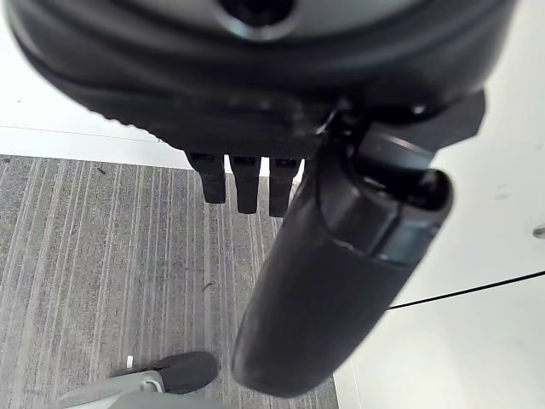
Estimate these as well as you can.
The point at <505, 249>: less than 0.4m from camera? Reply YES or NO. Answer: YES.
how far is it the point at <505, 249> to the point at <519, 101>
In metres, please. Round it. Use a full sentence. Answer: As the crow flies, the point at <505, 249> to the point at <519, 101> is 0.15m.
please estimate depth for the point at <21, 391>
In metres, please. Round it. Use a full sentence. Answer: Along the camera's viewing axis, the point at <21, 391> is 0.44m out.
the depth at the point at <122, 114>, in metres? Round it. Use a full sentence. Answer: The distance from the camera to the point at <122, 114> comes out to 0.06m.
